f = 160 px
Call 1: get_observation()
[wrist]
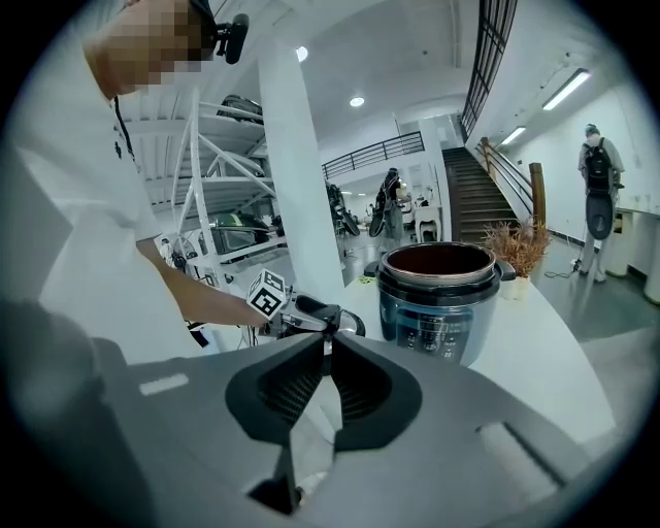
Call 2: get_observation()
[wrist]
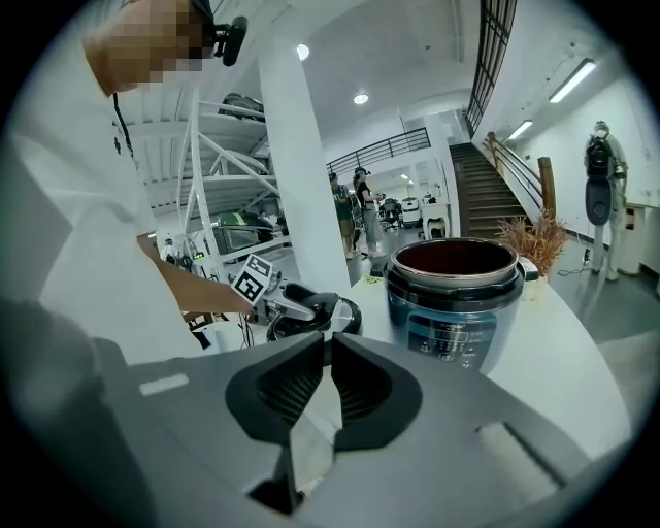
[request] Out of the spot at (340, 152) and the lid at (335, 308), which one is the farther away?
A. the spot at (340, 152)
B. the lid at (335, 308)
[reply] A
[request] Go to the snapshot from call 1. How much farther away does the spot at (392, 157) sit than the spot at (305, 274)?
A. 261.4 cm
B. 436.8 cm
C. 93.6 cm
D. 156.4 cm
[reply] B
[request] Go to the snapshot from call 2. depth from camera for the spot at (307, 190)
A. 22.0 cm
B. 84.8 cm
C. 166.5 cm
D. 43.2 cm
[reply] B
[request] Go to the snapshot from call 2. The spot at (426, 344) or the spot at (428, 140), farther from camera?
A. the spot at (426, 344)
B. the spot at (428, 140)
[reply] B
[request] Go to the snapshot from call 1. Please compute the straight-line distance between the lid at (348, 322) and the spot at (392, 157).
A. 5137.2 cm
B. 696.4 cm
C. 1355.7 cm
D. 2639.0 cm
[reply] B
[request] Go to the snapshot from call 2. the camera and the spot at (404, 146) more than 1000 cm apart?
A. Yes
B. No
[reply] B
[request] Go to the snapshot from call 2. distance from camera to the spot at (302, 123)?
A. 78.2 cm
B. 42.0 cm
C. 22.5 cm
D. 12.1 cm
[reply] A
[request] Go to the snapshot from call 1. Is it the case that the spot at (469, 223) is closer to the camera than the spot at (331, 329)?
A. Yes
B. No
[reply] B
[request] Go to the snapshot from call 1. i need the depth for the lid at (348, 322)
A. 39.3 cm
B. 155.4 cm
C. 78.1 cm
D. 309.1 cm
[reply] A
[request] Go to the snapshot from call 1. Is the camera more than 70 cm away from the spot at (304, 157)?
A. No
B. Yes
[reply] B
